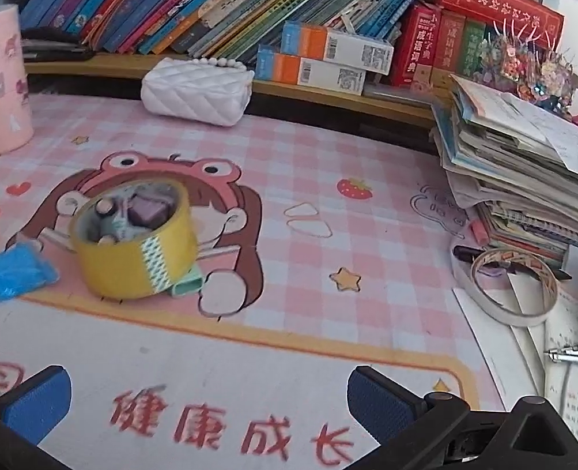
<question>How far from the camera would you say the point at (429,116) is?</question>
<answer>The point at (429,116) sits about 54.3 centimeters away.</answer>
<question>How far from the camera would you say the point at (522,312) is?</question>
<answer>The point at (522,312) sits about 32.1 centimeters away.</answer>
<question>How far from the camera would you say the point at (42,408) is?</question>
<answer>The point at (42,408) sits about 9.3 centimeters away.</answer>
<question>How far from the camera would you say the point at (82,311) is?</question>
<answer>The point at (82,311) sits about 25.3 centimeters away.</answer>
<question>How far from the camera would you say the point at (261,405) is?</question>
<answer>The point at (261,405) sits about 22.9 centimeters away.</answer>
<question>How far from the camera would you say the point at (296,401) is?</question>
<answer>The point at (296,401) sits about 23.5 centimeters away.</answer>
